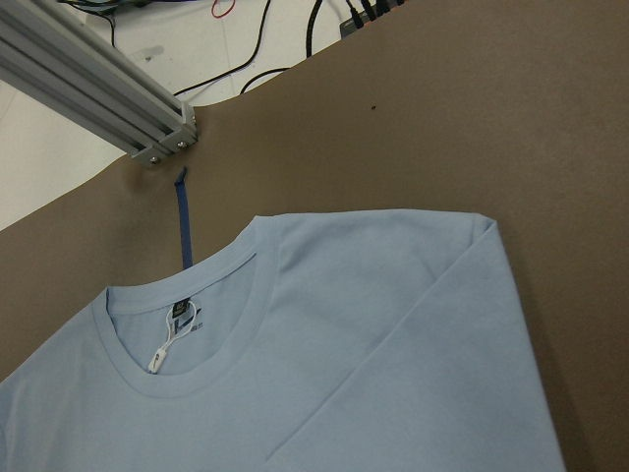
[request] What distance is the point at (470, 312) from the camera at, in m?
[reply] The point at (470, 312) has a depth from the camera of 0.263 meters.
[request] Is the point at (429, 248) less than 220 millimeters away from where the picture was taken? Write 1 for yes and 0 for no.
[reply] 0
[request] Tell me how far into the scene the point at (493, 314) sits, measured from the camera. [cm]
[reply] From where the picture was taken, the point at (493, 314) is about 25.6 centimeters away.
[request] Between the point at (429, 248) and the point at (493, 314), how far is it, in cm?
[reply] The point at (493, 314) and the point at (429, 248) are 5.6 centimeters apart.
